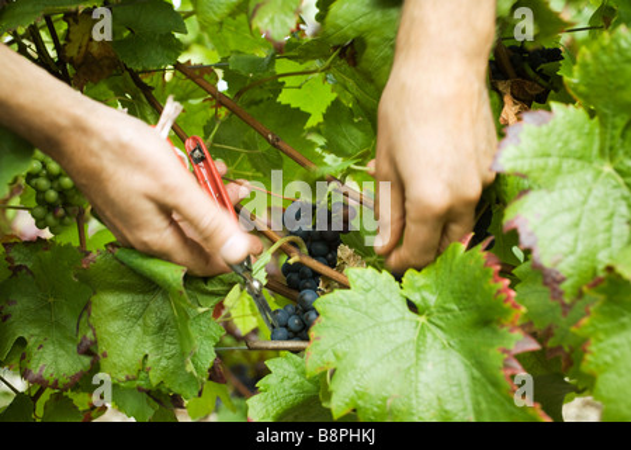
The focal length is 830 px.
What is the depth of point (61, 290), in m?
0.763
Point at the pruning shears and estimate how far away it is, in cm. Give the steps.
Position in the image: (225, 203)
Endpoints: (191, 137), (271, 328)
Size in pixels = √((271 - 191)² + (328 - 137)²) = 207 px
Physical size ≈ 17.4 cm
Depth = focal length · physical size / size in pixels = 830 · 17.4 / 207 = 69.8 cm
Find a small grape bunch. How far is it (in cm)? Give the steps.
Position in the image: (52, 194)
Endpoints: (38, 151), (62, 231)
Size in pixels = √((62 - 38)² + (231 - 151)²) = 84 px
Physical size ≈ 8.1 cm
Depth = focal length · physical size / size in pixels = 830 · 8.1 / 84 = 80.0 cm
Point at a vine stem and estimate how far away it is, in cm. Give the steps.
Position in the image: (238, 207)
Endpoints: (128, 69), (345, 286)
Size in pixels = √((345 - 128)² + (286 - 69)²) = 307 px
Physical size ≈ 26.2 cm
Depth = focal length · physical size / size in pixels = 830 · 26.2 / 307 = 70.8 cm
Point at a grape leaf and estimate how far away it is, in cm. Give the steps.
Position in the image: (419, 342)
Endpoints: (309, 350), (520, 336)
Size in pixels = √((520 - 309)² + (350 - 336)²) = 211 px
Physical size ≈ 15.1 cm
Depth = focal length · physical size / size in pixels = 830 · 15.1 / 211 = 59.4 cm
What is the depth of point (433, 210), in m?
0.560
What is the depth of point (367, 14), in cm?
66.7
